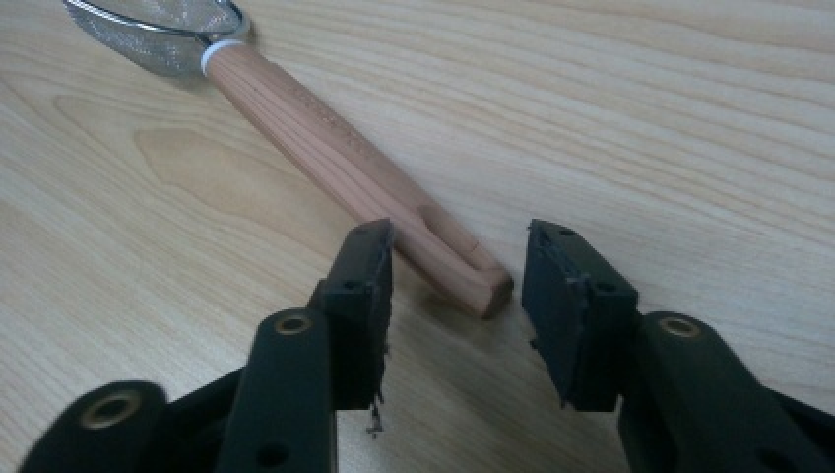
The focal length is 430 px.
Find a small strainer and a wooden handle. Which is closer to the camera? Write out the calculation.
Small strainer: at (178, 36), depth ≈ 15.9 cm
Wooden handle: at (308, 133), depth ≈ 13.0 cm
Compare the depths: 13.0 < 15.9
Closer to the camera: wooden handle
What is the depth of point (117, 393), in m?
0.056
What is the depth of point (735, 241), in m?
0.108
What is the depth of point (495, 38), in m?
0.156
